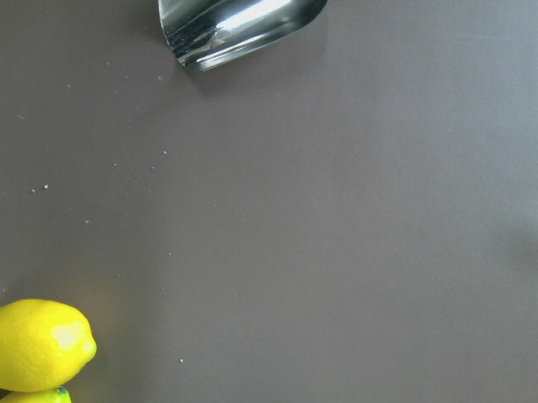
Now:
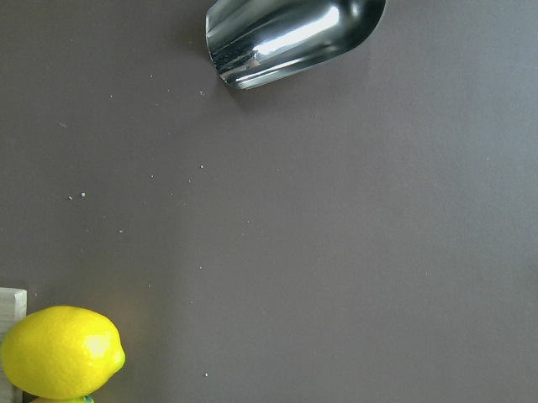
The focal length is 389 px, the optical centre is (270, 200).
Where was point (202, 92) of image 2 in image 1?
[160, 77]
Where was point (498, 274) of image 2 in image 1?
[466, 243]
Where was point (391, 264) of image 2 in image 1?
[360, 240]
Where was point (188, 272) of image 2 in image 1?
[158, 259]
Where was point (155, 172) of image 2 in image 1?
[118, 160]
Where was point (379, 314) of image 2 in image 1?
[351, 290]
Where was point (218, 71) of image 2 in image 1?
[176, 55]
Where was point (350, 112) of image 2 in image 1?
[311, 90]
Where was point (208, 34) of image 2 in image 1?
[163, 16]
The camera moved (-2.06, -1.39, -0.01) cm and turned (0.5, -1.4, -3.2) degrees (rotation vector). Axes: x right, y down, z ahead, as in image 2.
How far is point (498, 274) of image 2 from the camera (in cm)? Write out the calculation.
In image 1: (466, 243)
Lens distortion: small
Corrected for the turn = (466, 243) rotated by (-0.5, 1.4, 3.2) degrees = (475, 258)
Shift in x = 475 - 498 = -23 px
Pixels from centre = 475 - 270 = 205 px
Depth = (focal length * move right - pixels from centre * move ahead) / shift = (389 * (-2.06) - 205 * (-0.01)) / (-23) = (-801.34 - (-2.05)) / (-23) = -799.29 / (-23) = 34.8 cm
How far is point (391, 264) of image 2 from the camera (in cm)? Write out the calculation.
In image 1: (360, 240)
Lens distortion: small
Corrected for the turn = (360, 240) rotated by (-0.5, 1.4, 3.2) degrees = (368, 249)
Shift in x = 368 - 391 = -23 px
Pixels from centre = 368 - 270 = 98 px
Depth = (focal length * move right - pixels from centre * move ahead) / shift = (389 * (-2.06) - 98 * (-0.01)) / (-23) = (-801.34 - (-0.98)) / (-23) = -800.36 / (-23) = 34.8 cm
